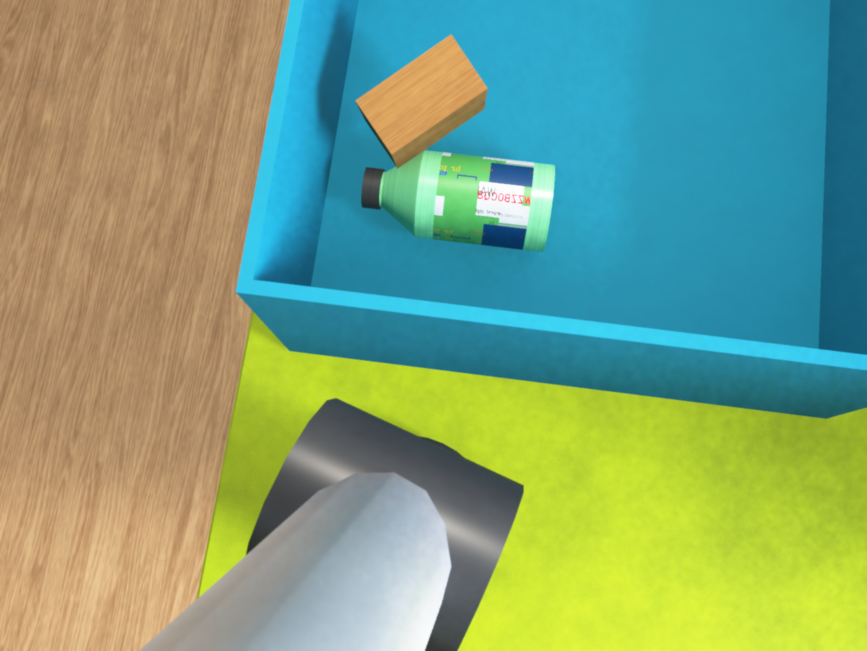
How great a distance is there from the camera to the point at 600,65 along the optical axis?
69.9 centimetres

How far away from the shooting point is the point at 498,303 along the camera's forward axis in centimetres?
65.6

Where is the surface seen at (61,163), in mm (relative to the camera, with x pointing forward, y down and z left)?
(1399, -261, 600)

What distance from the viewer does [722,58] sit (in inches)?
27.49

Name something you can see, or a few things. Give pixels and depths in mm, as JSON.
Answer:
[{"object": "bottle", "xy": [466, 199], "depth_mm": 610}]

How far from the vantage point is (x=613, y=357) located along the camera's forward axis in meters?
0.526

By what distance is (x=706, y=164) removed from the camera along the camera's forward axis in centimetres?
67.8

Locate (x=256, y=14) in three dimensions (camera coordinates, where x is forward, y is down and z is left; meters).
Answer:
(1.454, -0.522, 0.297)

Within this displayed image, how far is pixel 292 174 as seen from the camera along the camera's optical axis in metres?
0.556

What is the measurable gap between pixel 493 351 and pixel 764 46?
1.189ft

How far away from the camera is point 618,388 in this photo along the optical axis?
62.7cm

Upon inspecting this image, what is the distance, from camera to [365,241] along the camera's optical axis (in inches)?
26.33

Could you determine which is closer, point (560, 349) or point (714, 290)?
point (560, 349)

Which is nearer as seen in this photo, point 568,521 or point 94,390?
point 568,521

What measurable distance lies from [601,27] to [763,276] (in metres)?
0.240

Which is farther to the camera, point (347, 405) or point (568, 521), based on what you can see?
point (568, 521)

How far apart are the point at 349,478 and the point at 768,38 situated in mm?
533

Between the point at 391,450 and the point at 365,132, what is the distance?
1.157ft
